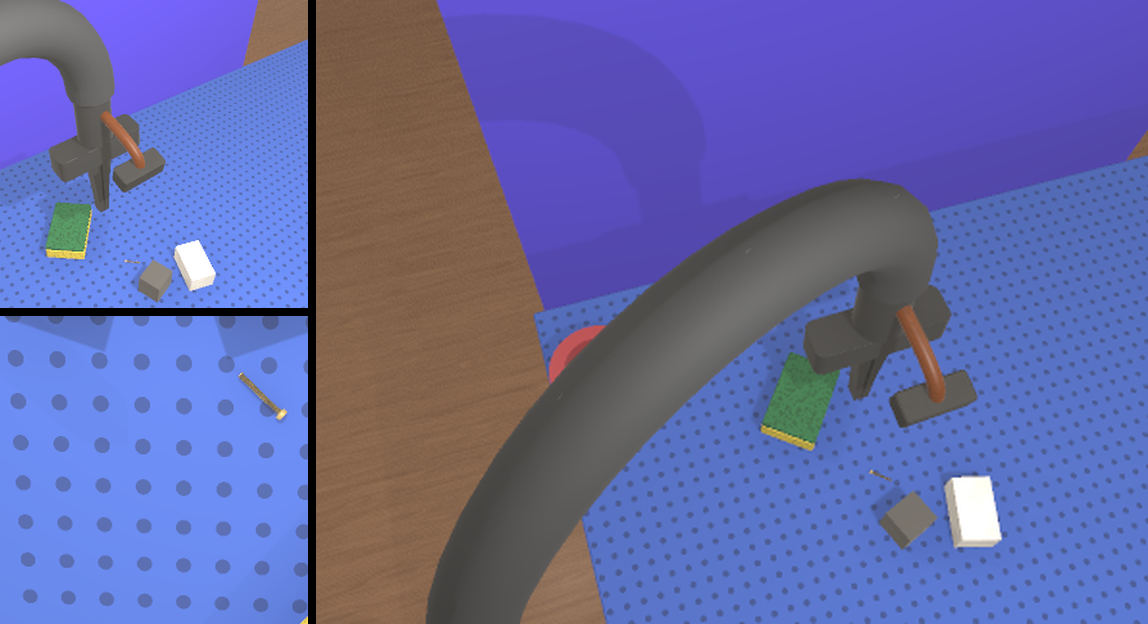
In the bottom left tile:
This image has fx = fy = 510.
the bolt near column 262, row 397 range from camera ... 200 mm
pixel column 103, row 492 distance from lens ... 225 mm
pixel column 239, row 481 camera depth ... 211 mm
real distance pixel column 305, row 623 to the bolt near column 262, row 397 ... 97 mm
lens-to-pixel column 305, row 623 distance ... 208 mm
distance between pixel column 56, row 383 and pixel column 77, row 431 ... 21 mm
